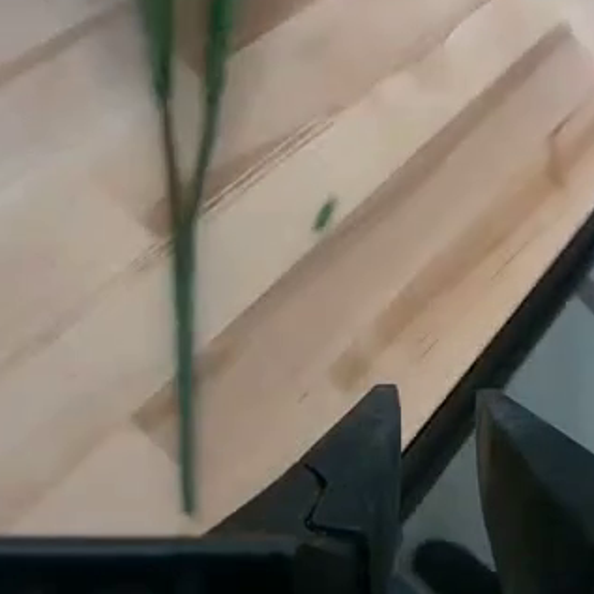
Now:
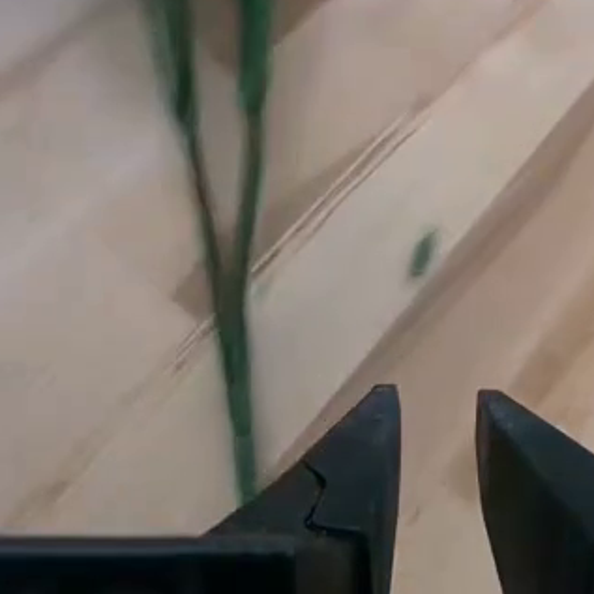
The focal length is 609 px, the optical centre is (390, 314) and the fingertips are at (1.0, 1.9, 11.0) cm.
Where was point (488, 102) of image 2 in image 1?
[383, 115]
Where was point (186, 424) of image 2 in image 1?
[143, 309]
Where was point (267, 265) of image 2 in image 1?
[212, 206]
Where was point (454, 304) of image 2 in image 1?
[345, 253]
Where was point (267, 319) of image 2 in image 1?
[208, 244]
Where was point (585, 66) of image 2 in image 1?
[457, 99]
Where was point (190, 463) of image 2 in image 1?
[143, 337]
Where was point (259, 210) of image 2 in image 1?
[210, 167]
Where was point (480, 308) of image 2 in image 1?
[364, 258]
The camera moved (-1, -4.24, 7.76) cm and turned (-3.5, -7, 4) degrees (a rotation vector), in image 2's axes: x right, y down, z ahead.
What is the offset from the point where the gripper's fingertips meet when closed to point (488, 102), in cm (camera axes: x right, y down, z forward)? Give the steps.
Same point in image 1: (383, 115)
Lens distortion: small
Corrected for the turn = (383, 115) rotated by (3.5, 7, -4) degrees = (443, 70)
Shift in x = 443 - 488 = -45 px
Pixels from centre = 443 - 390 = 53 px
Depth = (focal length * move right - pixels from centre * move ahead) / shift = (609 * (-1) - 53 * 7.76) / (-45) = (-609 - 411.28) / (-45) = -1020.28 / (-45) = 22.7 cm
Right of the camera = (x - centre x) * depth / focal length = (488 - 390) * 22.7 / 609 = 3.7 cm
Down from the camera = (y - centre y) * depth / focal length = (102 - 314) * 22.7 / 609 = -7.9 cm
Offset = (right, down, depth) - fingertips = (3.7, -7.9, 22.7) - (1.0, 1.9, 11.0) = (2.7, -9.8, 11.7) cm
If I closed now, would that point be between the fingertips? no
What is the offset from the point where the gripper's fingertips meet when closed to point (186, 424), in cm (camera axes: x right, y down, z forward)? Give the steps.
Same point in image 1: (143, 309)
Lens distortion: small
Corrected for the turn = (143, 309) rotated by (3.5, 7, -4) degrees = (225, 287)
Shift in y = 287 - 424 = -137 px
Pixels from centre = 287 - 314 = -27 px
Depth = (focal length * move down - pixels from centre * move ahead) / shift = (609 * (-4.24) - (-27) * 7.76) / (-137) = (-2582.16 - (-209.52)) / (-137) = -2372.64 / (-137) = 17.3 cm
Right of the camera = (x - centre x) * depth / focal length = (186 - 390) * 17.3 / 609 = -5.8 cm
Down from the camera = (y - centre y) * depth / focal length = (424 - 314) * 17.3 / 609 = 3.1 cm
Offset = (right, down, depth) - fingertips = (-5.8, 3.1, 17.3) - (1.0, 1.9, 11.0) = (-6.8, 1.2, 6.3) cm
If I closed now, would that point be between the fingertips? no
